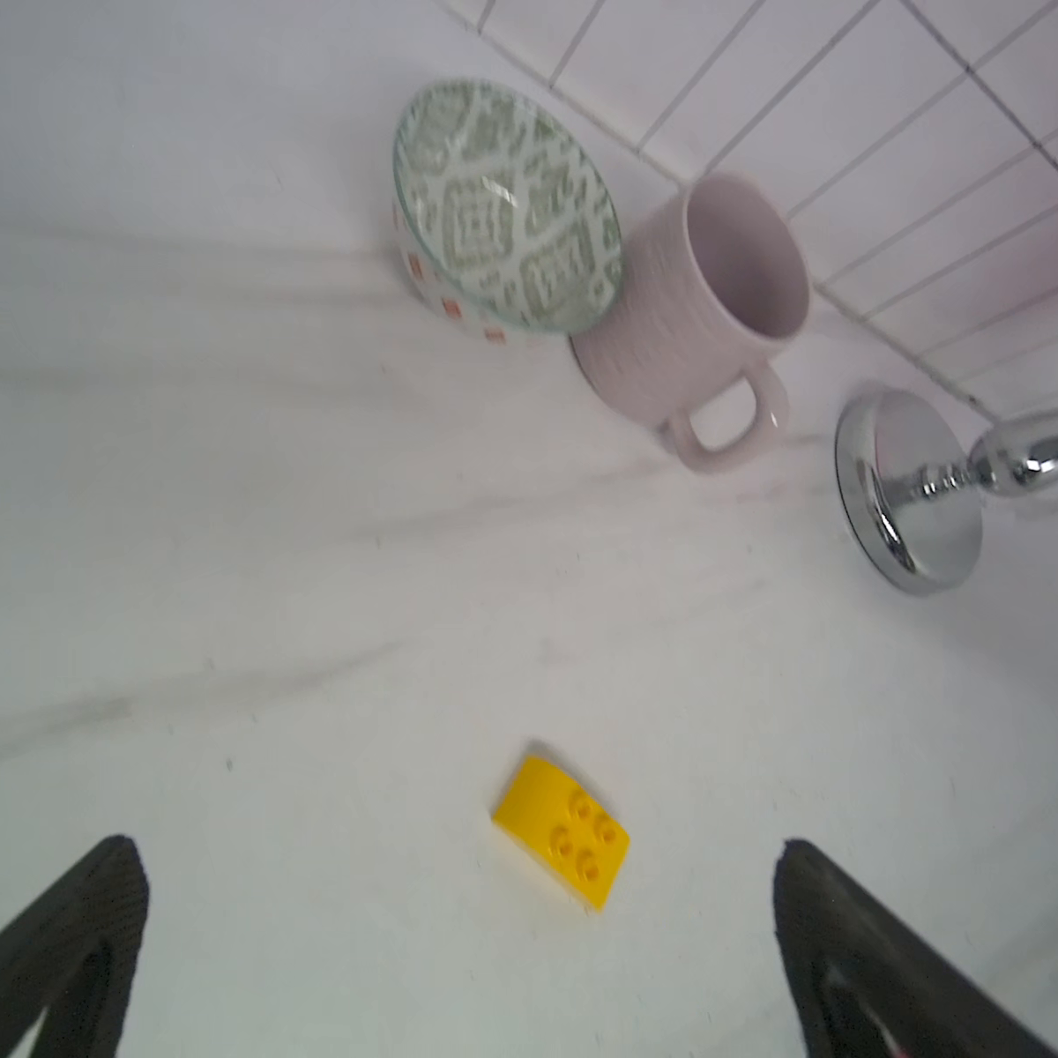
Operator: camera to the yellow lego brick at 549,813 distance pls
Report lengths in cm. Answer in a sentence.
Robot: Seen from the camera, the yellow lego brick at 549,813 lies at a depth of 25.4 cm.
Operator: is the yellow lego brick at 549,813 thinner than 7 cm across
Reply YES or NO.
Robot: YES
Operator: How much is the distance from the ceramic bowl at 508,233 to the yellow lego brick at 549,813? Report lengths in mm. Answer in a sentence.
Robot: In the real scene, the ceramic bowl at 508,233 and the yellow lego brick at 549,813 are separated by 263 mm, point to point.
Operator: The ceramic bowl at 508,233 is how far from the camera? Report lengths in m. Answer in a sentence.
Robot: The ceramic bowl at 508,233 is at a depth of 0.308 m.
